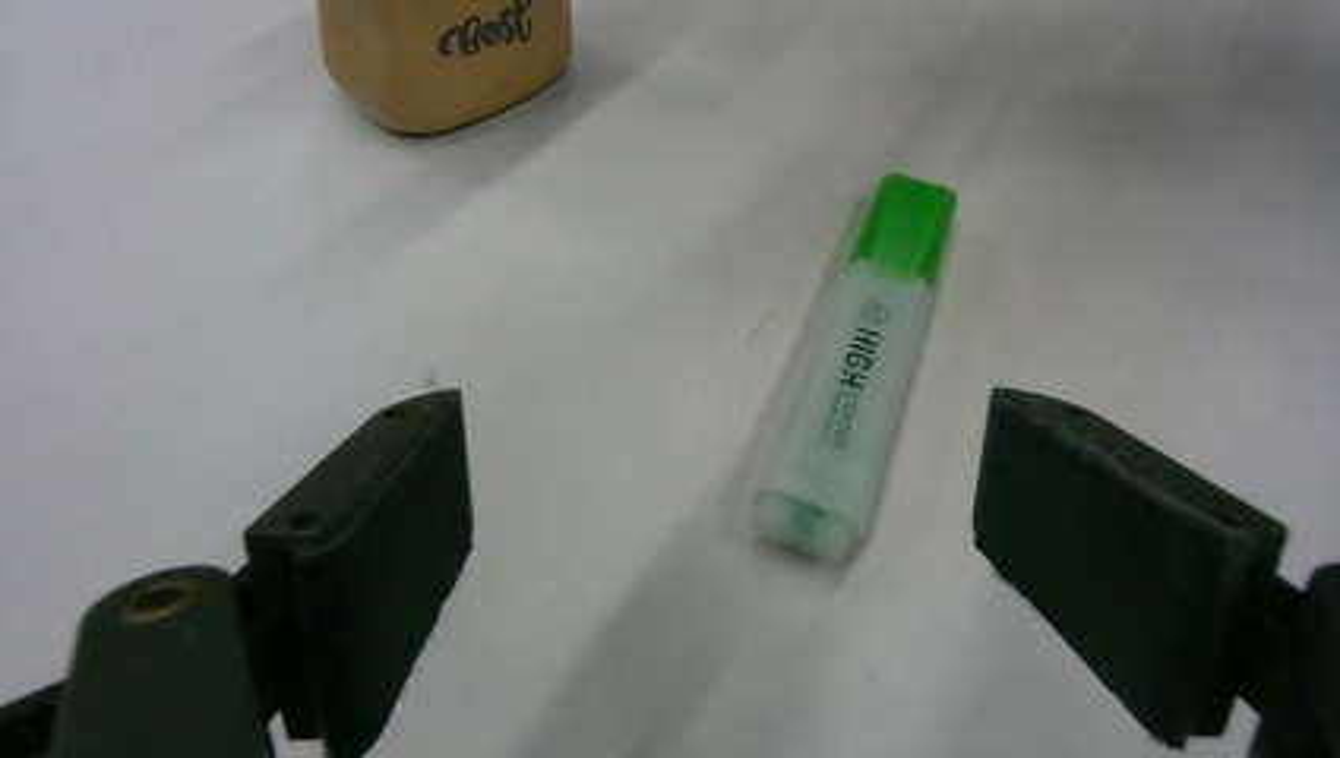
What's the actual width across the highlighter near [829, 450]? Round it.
About 1 inch across.
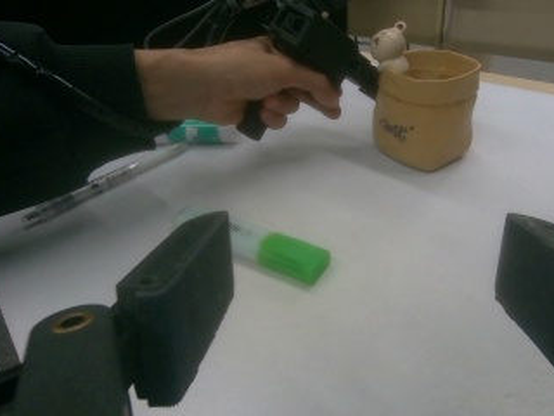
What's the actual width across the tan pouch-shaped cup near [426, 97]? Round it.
About 3 inches across.
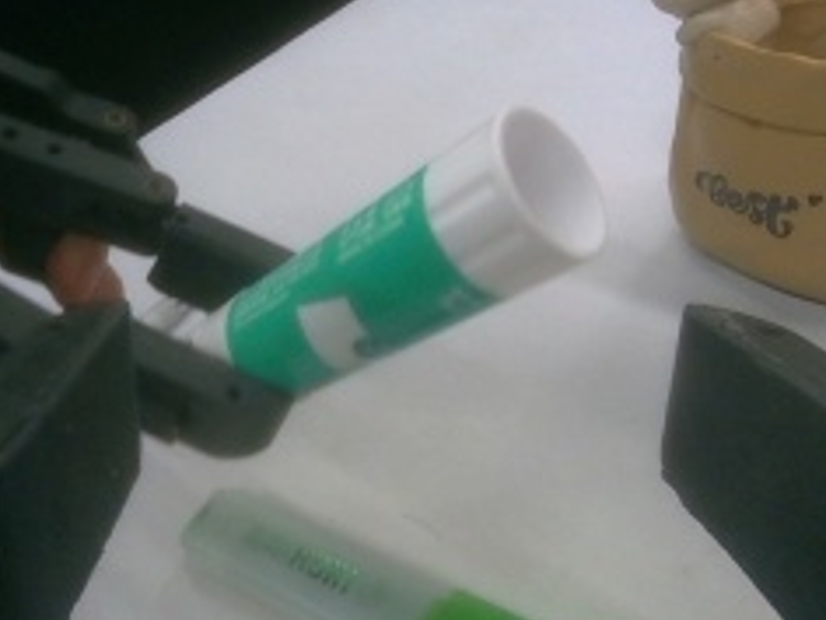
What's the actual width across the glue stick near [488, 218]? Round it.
About 1 inch across.
